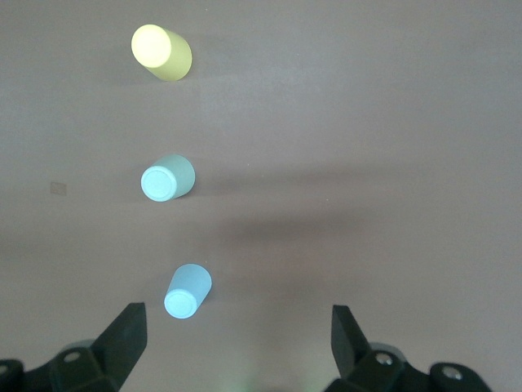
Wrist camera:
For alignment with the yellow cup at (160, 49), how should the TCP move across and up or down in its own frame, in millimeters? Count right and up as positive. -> (-130, 232)
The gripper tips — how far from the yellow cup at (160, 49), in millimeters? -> 404
